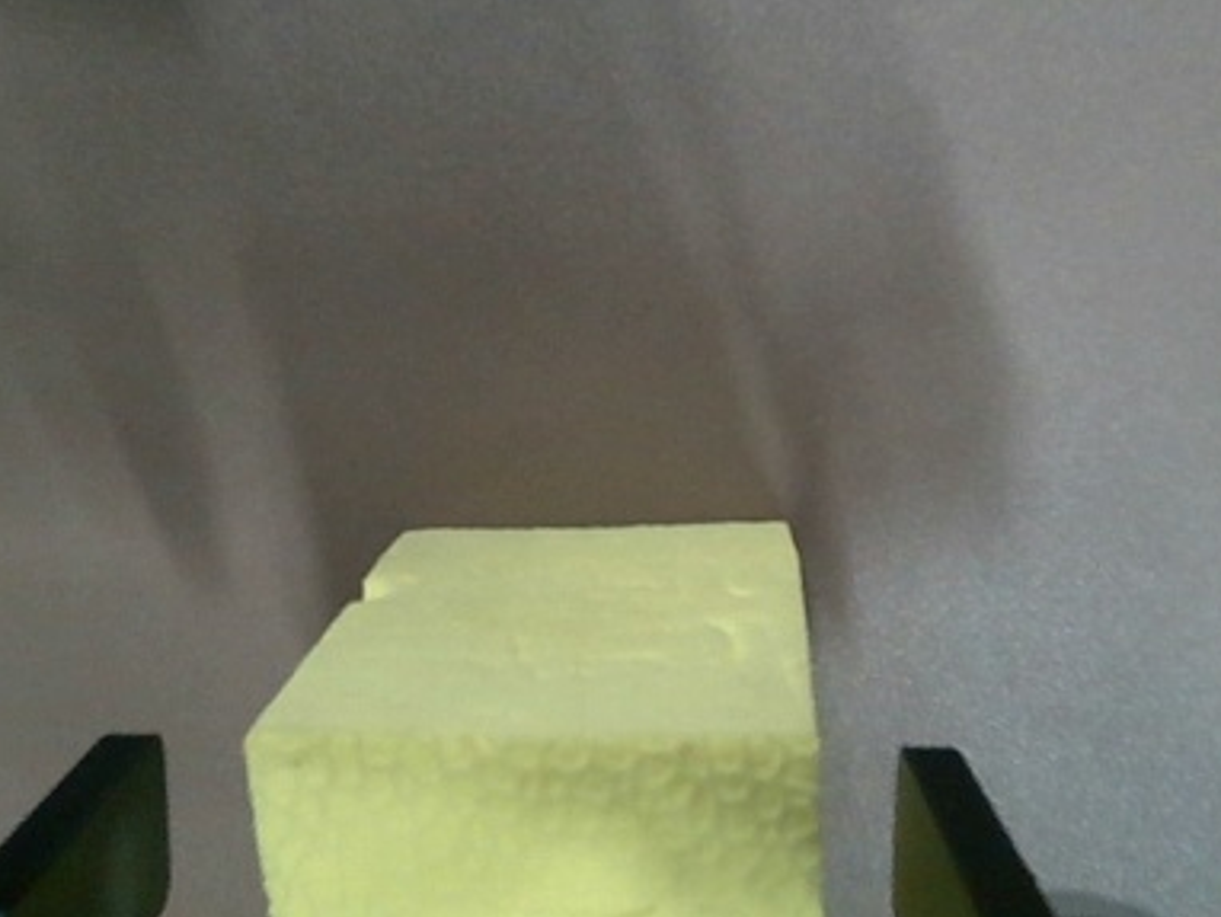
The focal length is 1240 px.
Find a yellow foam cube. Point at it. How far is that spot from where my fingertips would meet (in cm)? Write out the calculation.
Where the fingertips would meet: pixel (533, 811), depth ≈ 16.4 cm
Yellow foam cube: pixel (532, 768), depth ≈ 11.9 cm
Ahead = object depth - fingertip depth = 11.9 - 16.4 = -4.5 cm
Right of the fingertips ≈ 0.3 cm
Down from the fingertips ≈ -2.1 cm
Total distance = √(ahead² + right² + down²) = √((-4.5)² + 0.3² + (-2.1)²) = 5.0 cm
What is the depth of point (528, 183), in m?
0.176
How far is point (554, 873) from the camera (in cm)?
12.0
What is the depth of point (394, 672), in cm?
13.6
